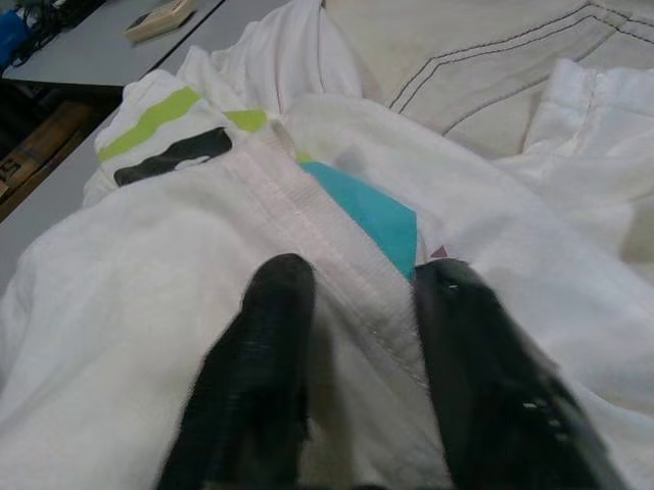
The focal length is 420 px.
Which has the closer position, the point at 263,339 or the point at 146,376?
the point at 263,339

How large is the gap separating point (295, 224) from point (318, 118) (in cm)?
8.1

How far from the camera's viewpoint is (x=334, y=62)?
0.22m

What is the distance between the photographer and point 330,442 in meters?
0.10

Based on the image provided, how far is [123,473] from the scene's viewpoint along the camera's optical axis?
0.09 meters

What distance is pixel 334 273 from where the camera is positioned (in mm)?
105

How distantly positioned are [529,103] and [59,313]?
0.18 metres

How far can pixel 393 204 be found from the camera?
0.12 m

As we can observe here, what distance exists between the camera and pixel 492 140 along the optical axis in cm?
15.8

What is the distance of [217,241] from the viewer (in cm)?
12.4

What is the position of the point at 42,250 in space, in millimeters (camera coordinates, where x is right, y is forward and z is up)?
(-106, 151, 0)

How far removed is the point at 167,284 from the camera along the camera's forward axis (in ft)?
0.40

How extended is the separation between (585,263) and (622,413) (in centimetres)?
3.5

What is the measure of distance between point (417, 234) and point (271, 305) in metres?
0.05

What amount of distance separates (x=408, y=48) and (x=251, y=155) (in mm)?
125

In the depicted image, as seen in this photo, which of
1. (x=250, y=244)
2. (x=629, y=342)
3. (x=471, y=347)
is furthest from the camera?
(x=250, y=244)

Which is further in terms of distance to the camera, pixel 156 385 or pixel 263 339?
pixel 156 385

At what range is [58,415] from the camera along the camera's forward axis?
10.2cm

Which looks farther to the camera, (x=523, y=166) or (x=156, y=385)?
(x=523, y=166)

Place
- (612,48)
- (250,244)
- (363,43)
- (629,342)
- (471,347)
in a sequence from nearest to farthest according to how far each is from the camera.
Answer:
(471,347) < (629,342) < (250,244) < (612,48) < (363,43)

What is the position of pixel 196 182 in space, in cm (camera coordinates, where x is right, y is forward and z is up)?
(-4.5, 13.9, 2.3)

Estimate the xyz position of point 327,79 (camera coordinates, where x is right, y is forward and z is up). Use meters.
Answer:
(-0.001, 0.218, 0.092)

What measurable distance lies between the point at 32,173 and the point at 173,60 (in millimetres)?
760
